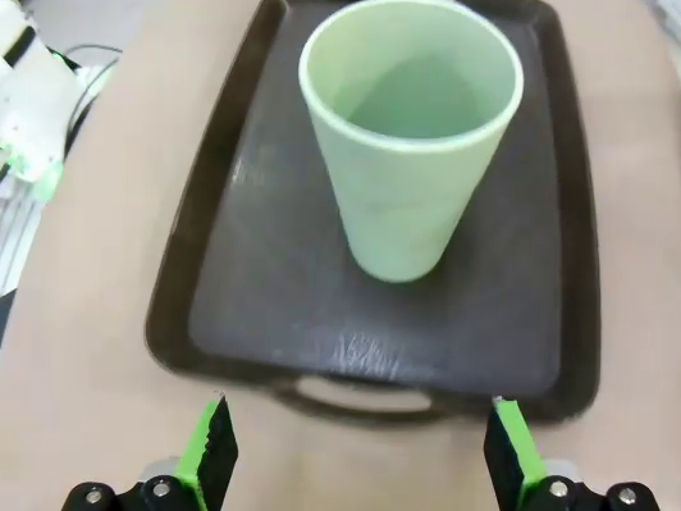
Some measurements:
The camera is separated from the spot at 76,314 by 12.5 inches.
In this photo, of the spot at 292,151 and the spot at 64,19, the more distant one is the spot at 64,19.
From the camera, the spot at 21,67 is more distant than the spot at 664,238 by 4.8 inches.
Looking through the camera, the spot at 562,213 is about 12.2 inches away.
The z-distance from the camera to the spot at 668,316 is 11.0 inches.
